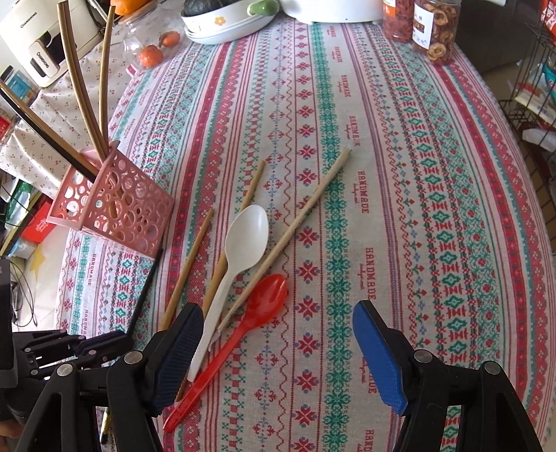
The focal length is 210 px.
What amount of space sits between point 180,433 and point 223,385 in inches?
2.87

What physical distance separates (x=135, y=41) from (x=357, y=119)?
1.427 feet

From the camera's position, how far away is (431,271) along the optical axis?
0.574ft

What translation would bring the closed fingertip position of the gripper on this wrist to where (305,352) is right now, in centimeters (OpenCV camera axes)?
(1.9, 5.2, 4.9)

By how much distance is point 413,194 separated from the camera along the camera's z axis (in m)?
0.199

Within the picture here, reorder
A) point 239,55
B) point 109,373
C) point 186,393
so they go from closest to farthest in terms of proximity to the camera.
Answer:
point 109,373
point 186,393
point 239,55

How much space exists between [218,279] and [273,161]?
0.122 metres

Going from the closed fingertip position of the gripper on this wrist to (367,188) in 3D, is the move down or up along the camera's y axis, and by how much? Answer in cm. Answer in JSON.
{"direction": "up", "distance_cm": 7.5}

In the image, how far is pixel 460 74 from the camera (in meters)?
0.229

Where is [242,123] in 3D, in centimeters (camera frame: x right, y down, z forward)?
(-4.2, -12.4, 27.0)

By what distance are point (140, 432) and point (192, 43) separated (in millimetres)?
553

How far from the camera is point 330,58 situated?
10.97 inches

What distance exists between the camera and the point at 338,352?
17.2cm

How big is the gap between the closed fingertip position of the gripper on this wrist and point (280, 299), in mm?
58

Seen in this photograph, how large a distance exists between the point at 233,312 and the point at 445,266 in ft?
0.564

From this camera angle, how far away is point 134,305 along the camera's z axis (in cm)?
22.5

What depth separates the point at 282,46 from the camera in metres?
0.309

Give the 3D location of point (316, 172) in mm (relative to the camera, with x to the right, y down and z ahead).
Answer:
(33, -55, 228)

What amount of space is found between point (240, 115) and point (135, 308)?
23.9 cm

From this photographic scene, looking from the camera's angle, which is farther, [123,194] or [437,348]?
[123,194]

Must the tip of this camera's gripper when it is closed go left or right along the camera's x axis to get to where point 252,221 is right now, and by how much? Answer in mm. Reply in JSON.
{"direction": "left", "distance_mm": 23}

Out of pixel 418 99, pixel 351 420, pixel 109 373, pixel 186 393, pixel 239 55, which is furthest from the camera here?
pixel 239 55

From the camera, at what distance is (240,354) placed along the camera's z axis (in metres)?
0.188

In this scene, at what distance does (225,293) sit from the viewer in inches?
7.70

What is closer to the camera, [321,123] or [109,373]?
[109,373]

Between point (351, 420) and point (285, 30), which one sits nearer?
point (351, 420)

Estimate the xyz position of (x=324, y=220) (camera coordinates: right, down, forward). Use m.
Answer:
(0.037, -0.011, 0.212)
